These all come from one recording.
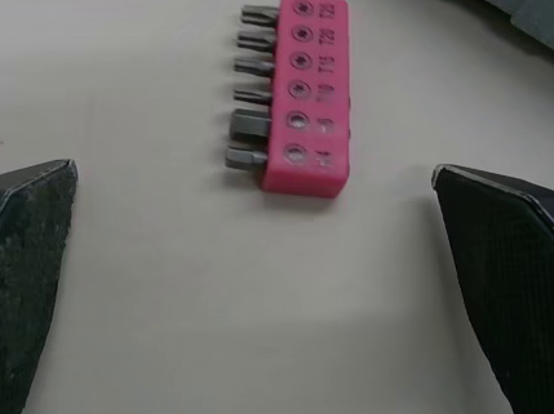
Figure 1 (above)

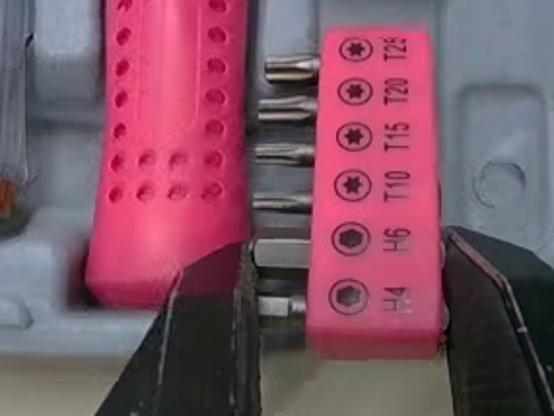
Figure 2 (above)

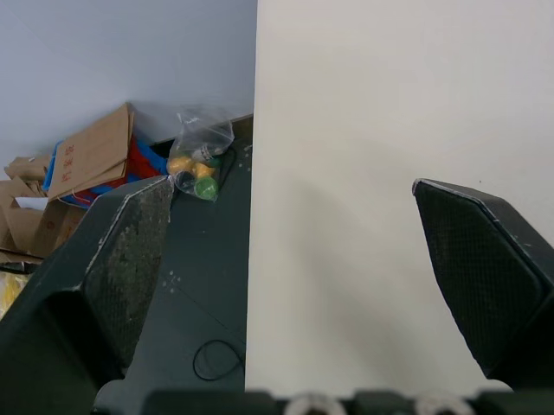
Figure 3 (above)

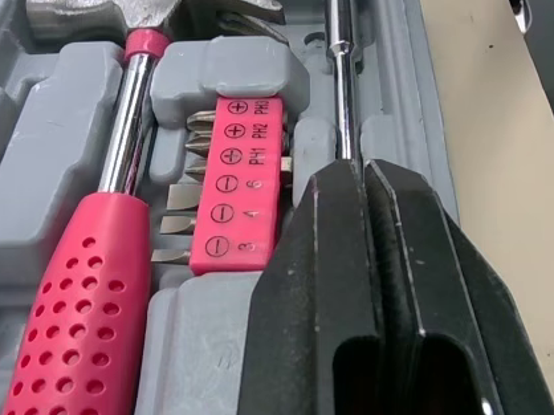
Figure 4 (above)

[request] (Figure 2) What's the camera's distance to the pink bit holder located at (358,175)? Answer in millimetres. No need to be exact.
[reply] 101 mm
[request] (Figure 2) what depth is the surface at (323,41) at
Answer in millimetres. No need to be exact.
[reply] 113 mm
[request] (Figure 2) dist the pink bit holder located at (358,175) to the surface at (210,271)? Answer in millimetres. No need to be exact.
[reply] 24 mm
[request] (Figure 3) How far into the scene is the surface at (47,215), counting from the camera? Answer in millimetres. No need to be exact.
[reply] 922 mm
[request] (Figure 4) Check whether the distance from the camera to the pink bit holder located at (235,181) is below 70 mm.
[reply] no
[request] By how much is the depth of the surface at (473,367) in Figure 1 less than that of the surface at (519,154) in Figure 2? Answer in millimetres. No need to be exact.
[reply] 21 mm
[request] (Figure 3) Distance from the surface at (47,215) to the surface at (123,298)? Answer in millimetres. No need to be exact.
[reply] 1046 mm
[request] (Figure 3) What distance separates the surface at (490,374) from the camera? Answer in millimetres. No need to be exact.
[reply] 66 mm
